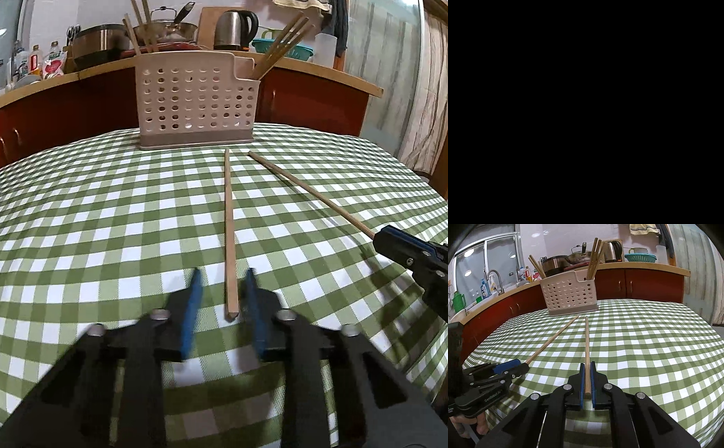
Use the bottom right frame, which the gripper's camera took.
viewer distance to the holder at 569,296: 32.1 centimeters
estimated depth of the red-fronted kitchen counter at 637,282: 50.1 centimeters
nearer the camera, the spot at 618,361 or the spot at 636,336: The spot at 618,361
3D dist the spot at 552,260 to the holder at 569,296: 88.0 centimeters
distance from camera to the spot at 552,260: 81.2 centimeters
